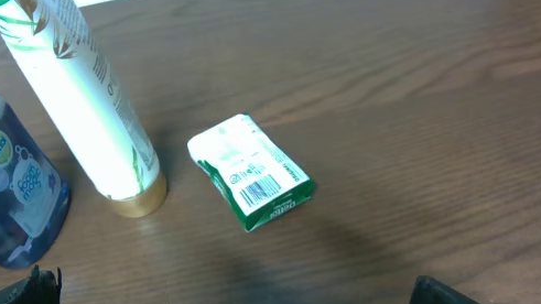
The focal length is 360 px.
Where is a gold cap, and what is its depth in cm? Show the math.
Pixel: (133, 207)
Edges: (117, 213), (165, 187)
Apparent span = sqrt((165 - 117)^2 + (213 - 187)^2) = 55 px
True span ≈ 4.0 cm
Distance from the camera = focal length * true span / apparent span = 360 * 4.0 / 55 = 26.2 cm
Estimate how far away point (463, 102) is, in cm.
30.1
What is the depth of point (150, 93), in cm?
37.2
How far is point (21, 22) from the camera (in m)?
0.152
